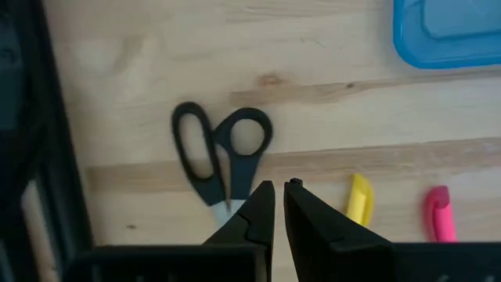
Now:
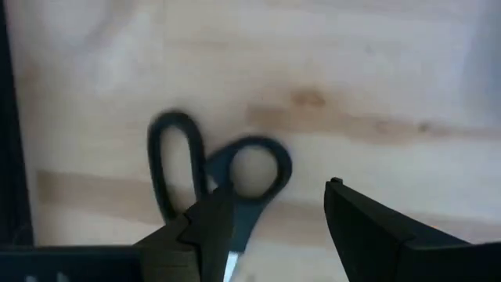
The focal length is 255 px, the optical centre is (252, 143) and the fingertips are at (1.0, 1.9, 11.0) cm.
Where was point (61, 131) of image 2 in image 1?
[99, 133]
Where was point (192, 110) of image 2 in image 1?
[196, 100]
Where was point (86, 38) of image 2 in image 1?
[111, 66]
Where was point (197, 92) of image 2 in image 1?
[197, 87]
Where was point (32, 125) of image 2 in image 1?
[80, 134]
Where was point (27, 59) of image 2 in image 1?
[72, 88]
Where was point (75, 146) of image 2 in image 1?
[111, 143]
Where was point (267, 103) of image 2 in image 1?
[243, 87]
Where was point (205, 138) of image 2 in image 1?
[209, 117]
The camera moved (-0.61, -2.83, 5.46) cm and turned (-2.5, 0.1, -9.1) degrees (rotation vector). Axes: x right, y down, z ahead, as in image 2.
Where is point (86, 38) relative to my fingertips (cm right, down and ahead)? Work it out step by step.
In image 1: (111, 66)
Lens distortion: small
With the camera's turn undone = (111, 66) rotated by (2.5, -0.1, 9.1) degrees = (123, 32)
Disparity in x = 123 − 86 = 37 px
Pixels from centre = 123 − 252 = -129 px
Depth = (focal length × move right − pixels from centre × move ahead) / disparity = (255 × (-0.61) − (-129) × 5.46) / 37 = (-155.55 − (-704.34)) / 37 = 548.79 / 37 = 14.8 cm
Right of the camera ≈ -9.8 cm
Down from the camera ≈ -6.2 cm
From the fingertips = (right, down, depth) − fingertips = (-9.8, -6.2, 14.8) − (1.0, 1.9, 11.0) = (-10.8, -8.1, 3.8) cm
Between the fingers? no
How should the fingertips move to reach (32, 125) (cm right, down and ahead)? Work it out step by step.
In image 1: (80, 134)
Lens distortion: small
With the camera's turn undone = (80, 134) rotated by (2.5, -0.1, 9.1) degrees = (83, 96)
Disparity in x = 83 − 32 = 51 px
Pixels from centre = 83 − 252 = -169 px
Depth = (focal length × move right − pixels from centre × move ahead) / disparity = (255 × (-0.61) − (-169) × 5.46) / 51 = (-155.55 − (-922.74)) / 51 = 767.19 / 51 = 15.0 cm
Right of the camera ≈ -13.2 cm
Down from the camera ≈ -1.1 cm
From the fingertips = (right, down, depth) − fingertips = (-13.2, -1.1, 15.0) − (1.0, 1.9, 11.0) = (-14.2, -3.0, 4.0) cm
Between the fingers? no
